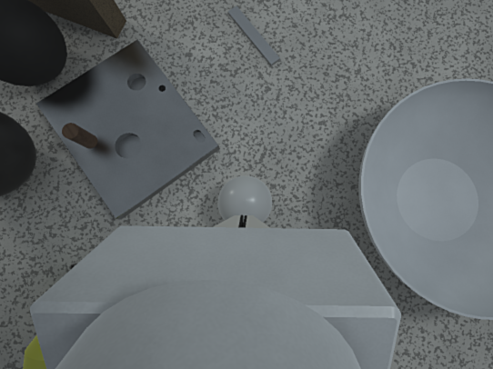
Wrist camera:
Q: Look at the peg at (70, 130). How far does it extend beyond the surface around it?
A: roughly 2.6 centimeters
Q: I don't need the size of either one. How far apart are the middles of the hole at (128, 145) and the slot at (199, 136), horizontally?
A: roughly 6.0 centimeters
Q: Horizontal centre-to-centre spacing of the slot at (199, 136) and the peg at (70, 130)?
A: roughly 9.1 centimeters
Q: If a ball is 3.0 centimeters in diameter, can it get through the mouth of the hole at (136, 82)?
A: no
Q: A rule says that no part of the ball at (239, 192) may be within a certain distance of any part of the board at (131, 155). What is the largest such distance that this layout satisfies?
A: roughly 3.4 centimeters
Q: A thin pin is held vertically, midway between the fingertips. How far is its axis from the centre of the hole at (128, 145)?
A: roughly 12.0 centimeters
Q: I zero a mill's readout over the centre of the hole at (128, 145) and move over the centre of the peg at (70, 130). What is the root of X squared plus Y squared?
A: roughly 3.2 centimeters
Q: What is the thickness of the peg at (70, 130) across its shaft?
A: roughly 1.2 centimeters
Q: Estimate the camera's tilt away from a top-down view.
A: roughly 9 degrees
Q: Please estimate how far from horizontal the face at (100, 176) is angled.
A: roughly 0 degrees
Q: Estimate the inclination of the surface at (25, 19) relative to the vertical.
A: roughly 40 degrees
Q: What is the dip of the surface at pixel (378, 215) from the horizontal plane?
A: roughly 36 degrees
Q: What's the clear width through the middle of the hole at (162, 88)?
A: roughly 0.6 centimeters
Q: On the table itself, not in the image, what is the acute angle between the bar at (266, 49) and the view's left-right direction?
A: roughly 53 degrees
